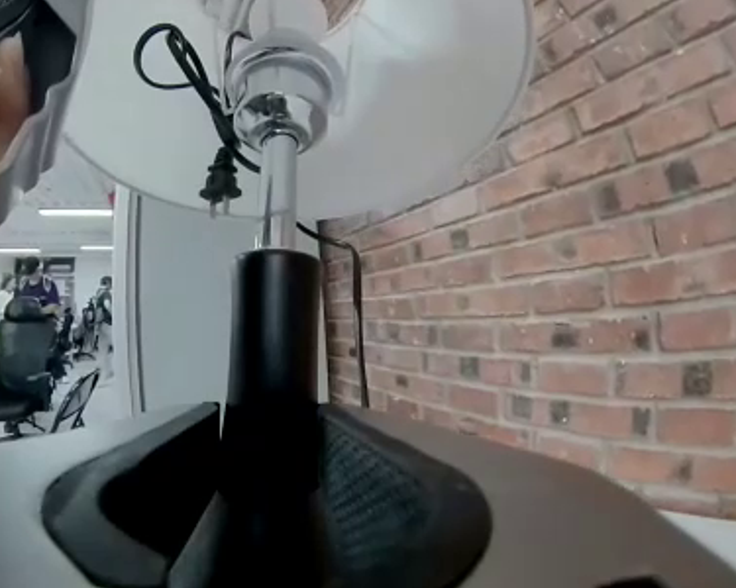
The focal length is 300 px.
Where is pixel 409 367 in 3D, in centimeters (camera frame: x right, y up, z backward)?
(9.7, -16.7, -70.3)

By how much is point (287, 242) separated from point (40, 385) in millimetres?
2427

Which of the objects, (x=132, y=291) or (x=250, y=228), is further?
(x=250, y=228)

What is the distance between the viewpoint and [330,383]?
955mm

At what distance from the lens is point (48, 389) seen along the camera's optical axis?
1217 mm

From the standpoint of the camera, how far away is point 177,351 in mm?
584

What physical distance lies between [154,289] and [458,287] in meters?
0.651

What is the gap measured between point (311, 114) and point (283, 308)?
0.256ft

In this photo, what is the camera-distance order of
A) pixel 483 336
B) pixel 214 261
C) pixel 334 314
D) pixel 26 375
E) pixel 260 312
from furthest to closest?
pixel 26 375 → pixel 334 314 → pixel 214 261 → pixel 483 336 → pixel 260 312

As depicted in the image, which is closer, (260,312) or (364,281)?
(260,312)

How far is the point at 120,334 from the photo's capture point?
1.642 feet

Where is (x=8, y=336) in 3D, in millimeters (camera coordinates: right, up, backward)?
(-2511, -421, -1127)

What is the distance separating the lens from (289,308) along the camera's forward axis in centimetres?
9.8

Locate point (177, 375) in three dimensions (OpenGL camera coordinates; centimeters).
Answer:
(-42.4, -20.3, -58.2)

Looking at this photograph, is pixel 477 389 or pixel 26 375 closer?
pixel 477 389

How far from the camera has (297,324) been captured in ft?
0.325

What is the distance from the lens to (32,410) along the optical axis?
1062 mm

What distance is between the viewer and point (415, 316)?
682 millimetres

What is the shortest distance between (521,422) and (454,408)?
0.140m

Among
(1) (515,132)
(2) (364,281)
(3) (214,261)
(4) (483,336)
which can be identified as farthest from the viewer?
(2) (364,281)

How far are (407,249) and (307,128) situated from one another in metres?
0.592

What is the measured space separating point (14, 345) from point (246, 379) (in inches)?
104.74

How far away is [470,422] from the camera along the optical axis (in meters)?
0.579
